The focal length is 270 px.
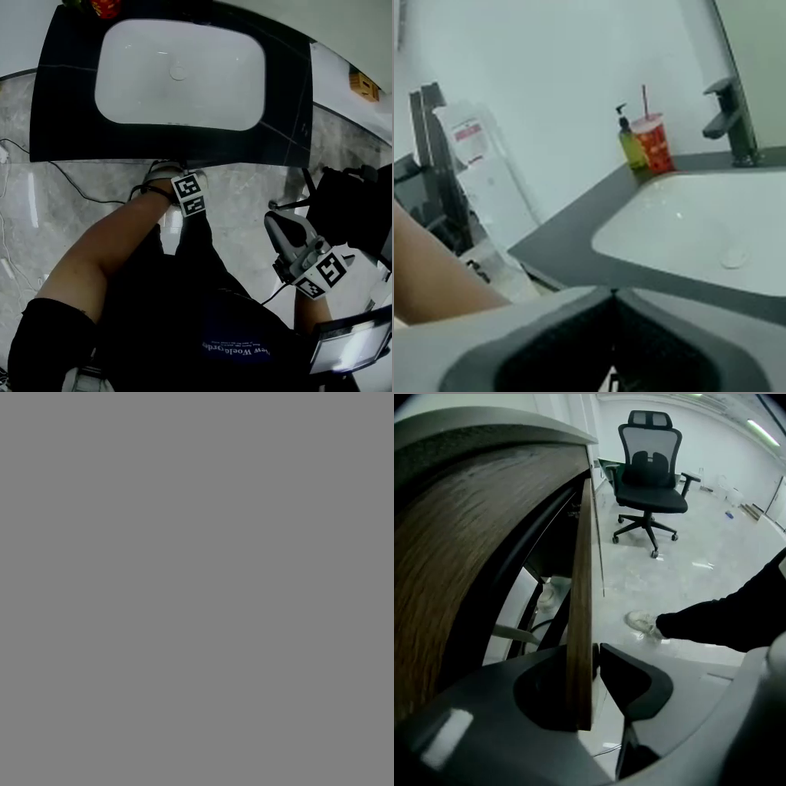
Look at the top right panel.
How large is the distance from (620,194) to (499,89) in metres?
1.14

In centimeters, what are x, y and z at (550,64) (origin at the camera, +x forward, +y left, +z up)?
(99.8, 16.4, 51.3)

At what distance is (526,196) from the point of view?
1.98m

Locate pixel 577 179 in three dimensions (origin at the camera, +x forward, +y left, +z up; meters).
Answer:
(1.318, 0.061, 0.077)

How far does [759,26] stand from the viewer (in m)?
0.53

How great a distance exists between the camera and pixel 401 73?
124.11 inches

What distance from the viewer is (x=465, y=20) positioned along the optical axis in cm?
136.2

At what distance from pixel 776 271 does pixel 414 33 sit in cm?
339.1

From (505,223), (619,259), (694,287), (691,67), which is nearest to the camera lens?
(694,287)

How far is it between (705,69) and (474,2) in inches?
50.44

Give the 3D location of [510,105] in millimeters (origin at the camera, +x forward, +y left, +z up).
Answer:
(1443, 446, 490)

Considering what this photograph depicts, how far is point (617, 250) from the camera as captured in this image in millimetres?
504

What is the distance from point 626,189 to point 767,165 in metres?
0.34

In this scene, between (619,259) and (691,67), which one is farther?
(691,67)

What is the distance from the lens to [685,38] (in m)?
0.56

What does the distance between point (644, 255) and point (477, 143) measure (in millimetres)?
1610

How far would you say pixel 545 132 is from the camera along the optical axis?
1.32 metres

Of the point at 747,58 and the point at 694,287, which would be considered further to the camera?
the point at 747,58

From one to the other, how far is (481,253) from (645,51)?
7.921ft

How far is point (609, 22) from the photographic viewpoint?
694 millimetres

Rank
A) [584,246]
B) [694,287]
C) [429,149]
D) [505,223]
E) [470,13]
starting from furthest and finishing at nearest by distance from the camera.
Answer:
[429,149], [505,223], [470,13], [584,246], [694,287]

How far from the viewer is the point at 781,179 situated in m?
0.44

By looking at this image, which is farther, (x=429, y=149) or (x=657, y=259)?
(x=429, y=149)
